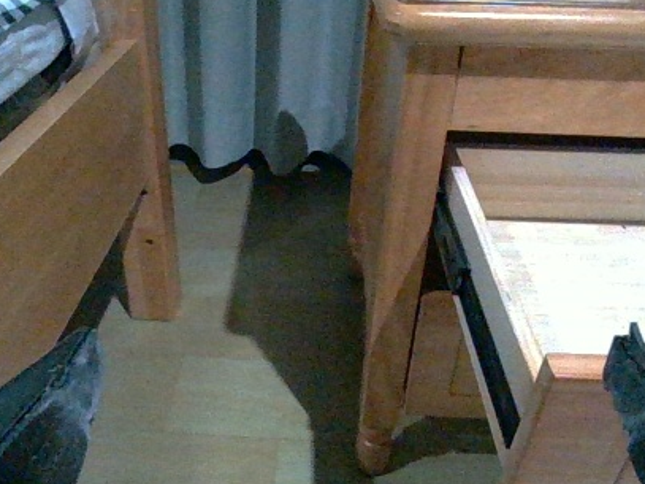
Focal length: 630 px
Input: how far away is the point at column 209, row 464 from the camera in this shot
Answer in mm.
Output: 671
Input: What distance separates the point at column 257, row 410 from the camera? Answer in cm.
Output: 73.5
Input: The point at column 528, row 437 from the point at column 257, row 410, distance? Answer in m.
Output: 0.509
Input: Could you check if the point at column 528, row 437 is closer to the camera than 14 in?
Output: yes
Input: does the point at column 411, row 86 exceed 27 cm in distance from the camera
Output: yes
